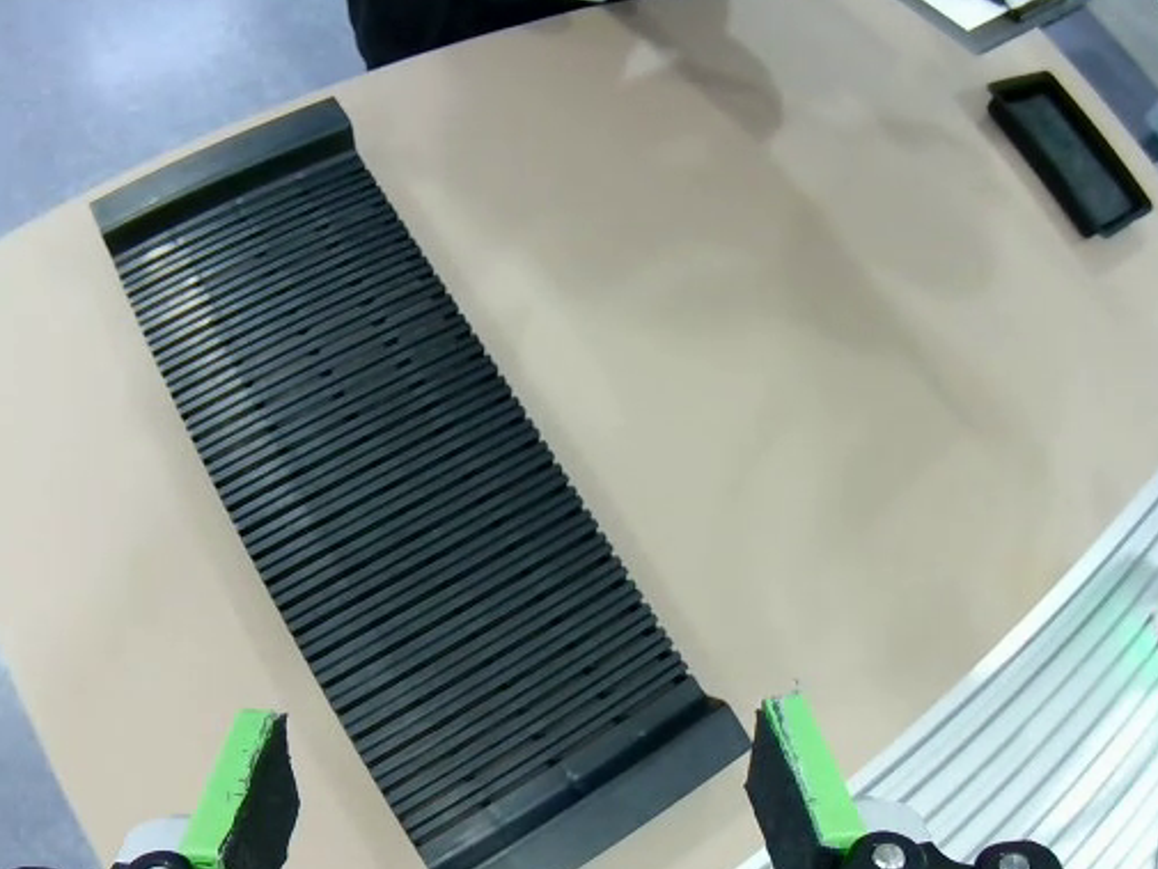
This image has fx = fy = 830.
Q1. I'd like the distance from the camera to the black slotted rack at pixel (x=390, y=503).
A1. The black slotted rack at pixel (x=390, y=503) sits 45.5 centimeters from the camera.

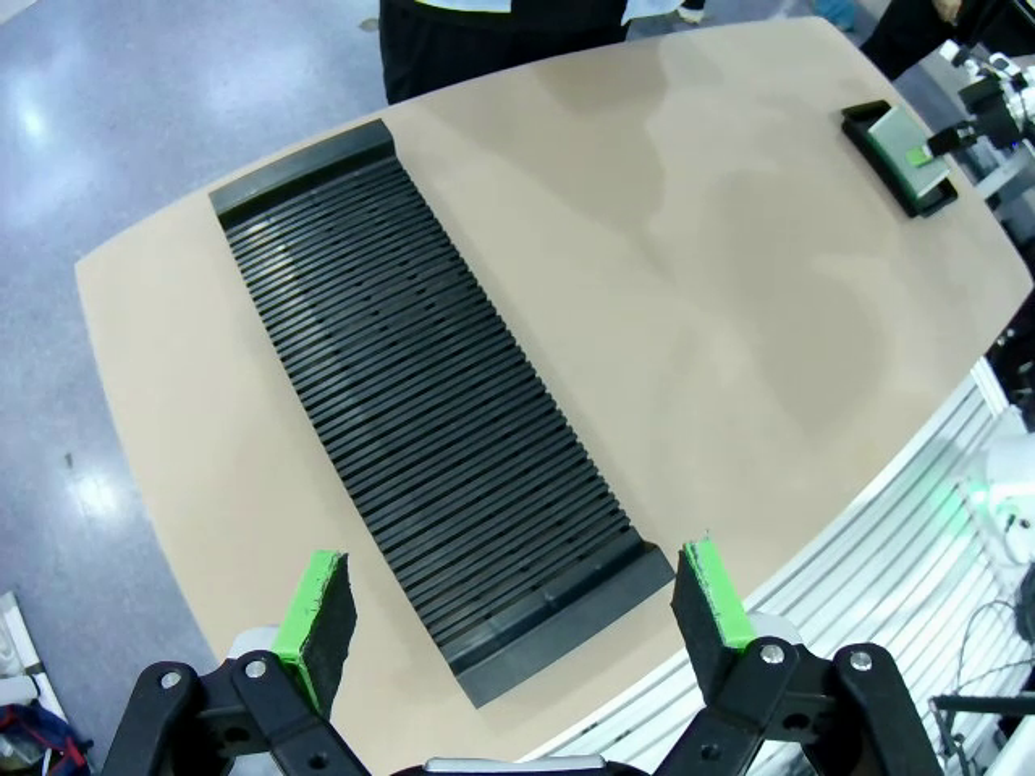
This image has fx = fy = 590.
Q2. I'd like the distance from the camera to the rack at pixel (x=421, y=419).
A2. The rack at pixel (x=421, y=419) sits 45.2 centimeters from the camera.

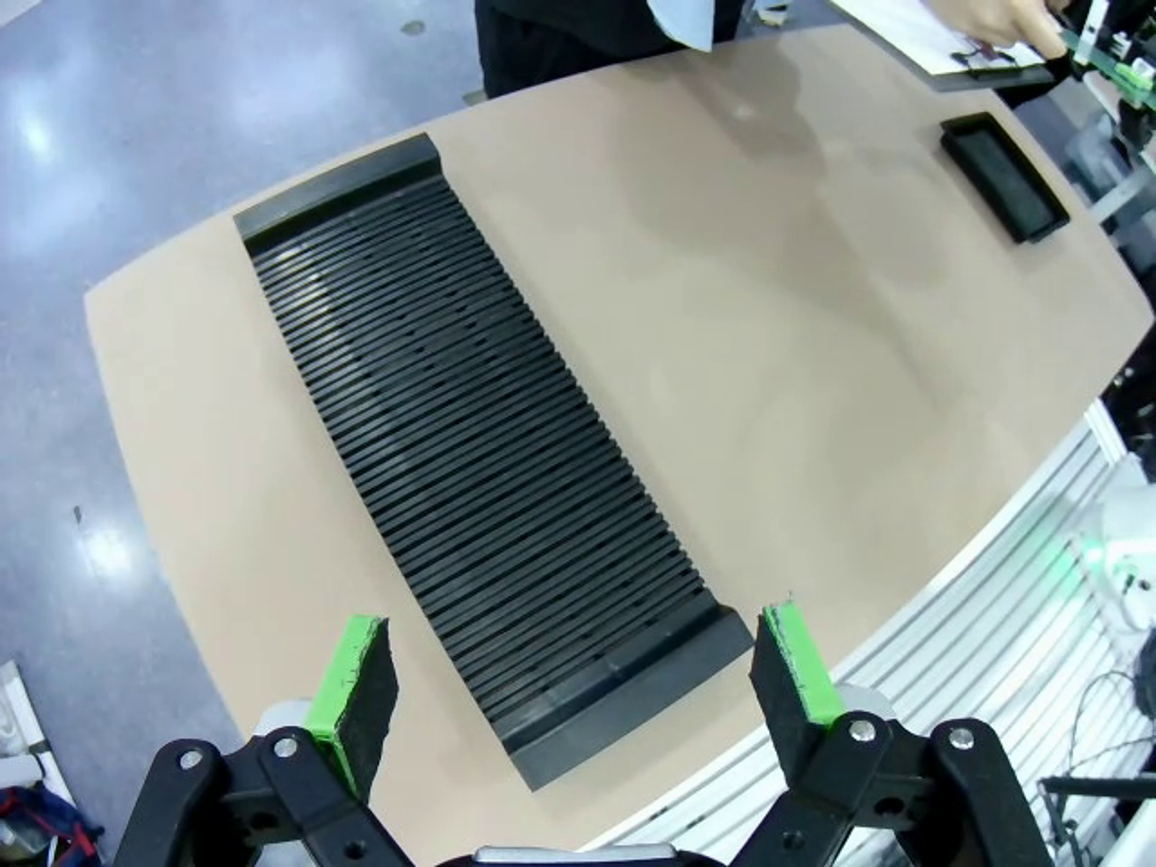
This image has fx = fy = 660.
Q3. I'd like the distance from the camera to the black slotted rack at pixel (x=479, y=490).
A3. The black slotted rack at pixel (x=479, y=490) sits 44.8 centimeters from the camera.

